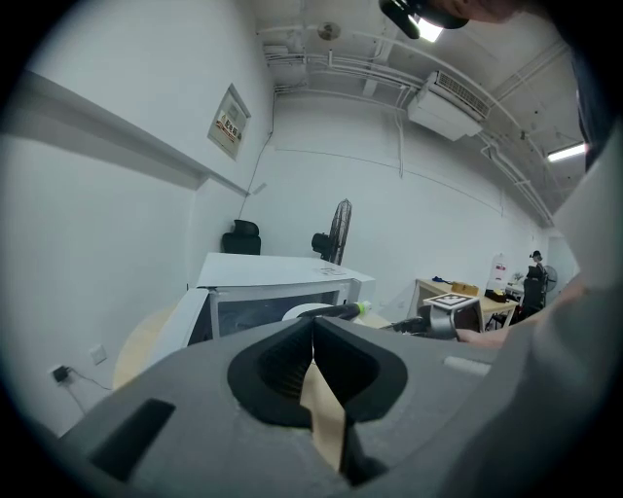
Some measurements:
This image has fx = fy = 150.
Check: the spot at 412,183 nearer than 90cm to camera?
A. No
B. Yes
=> A
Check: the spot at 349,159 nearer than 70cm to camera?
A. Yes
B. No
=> B
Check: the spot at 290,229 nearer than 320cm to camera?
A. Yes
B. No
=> A
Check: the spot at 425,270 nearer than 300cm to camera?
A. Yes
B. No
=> A
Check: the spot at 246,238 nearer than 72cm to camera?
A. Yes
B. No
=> B
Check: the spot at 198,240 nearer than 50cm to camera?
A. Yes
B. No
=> B
